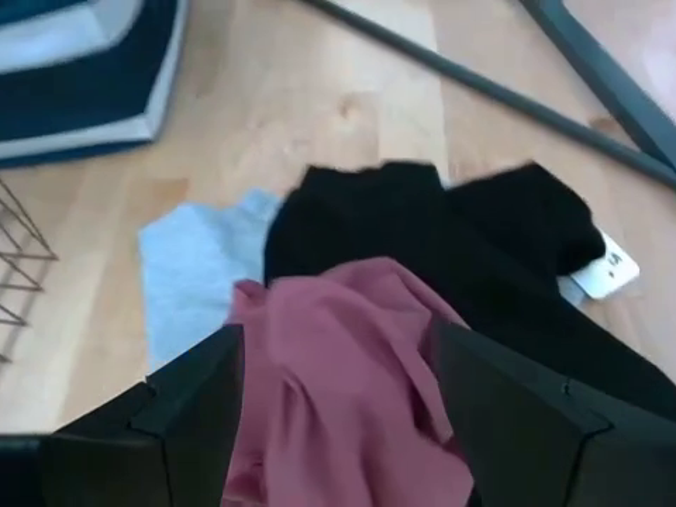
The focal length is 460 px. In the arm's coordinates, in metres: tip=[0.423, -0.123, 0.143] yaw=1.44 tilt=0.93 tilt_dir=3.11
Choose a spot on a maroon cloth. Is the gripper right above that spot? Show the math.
Maroon cloth: at (344, 445)
Where the gripper would land: (347, 419)
Offset right in the picture: about -0.002 m
Offset up in the picture: about -0.009 m
Picture right, in the arm's axes = (cos(yaw), sin(yaw)) = (cos(1.44), sin(1.44)) = (0.130, 0.991)
Picture up, in the arm's axes = (-sin(yaw), cos(yaw)) = (-0.991, 0.130)
Move = offset right * picture right + offset up * picture up = -0.002 * (0.130, 0.991) + (-0.009) * (-0.991, 0.130) = (0.009, -0.003) m
New position = tip + move = (0.423, -0.123) + (0.009, -0.003) = (0.432, -0.126) m
Length of the move = sqrt(0.009^2 + (-0.003)^2) = 0.009 m
Lined up (within 0.02 m)? 0.009 < 0.02, so yes
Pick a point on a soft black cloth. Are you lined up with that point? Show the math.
Soft black cloth: at (502, 233)
Where the gripper would land: (347, 419)
Offset right in the picture: about 0.080 m
Offset up in the picture: about 0.086 m
Picture right, in the arm's axes = (cos(yaw), sin(yaw)) = (cos(1.44), sin(1.44)) = (0.130, 0.991)
Picture up, in the arm's axes = (-sin(yaw), cos(yaw)) = (-0.991, 0.130)
Move = offset right * picture right + offset up * picture up = 0.080 * (0.130, 0.991) + 0.086 * (-0.991, 0.130) = (-0.075, 0.090) m
New position = tip + move = (0.423, -0.123) + (-0.075, 0.090) = (0.348, -0.033) m
Length of the move = sqrt((-0.075)^2 + 0.090^2) = 0.117 m
Lined up (within 0.02 m)? 0.117 >= 0.02, so no
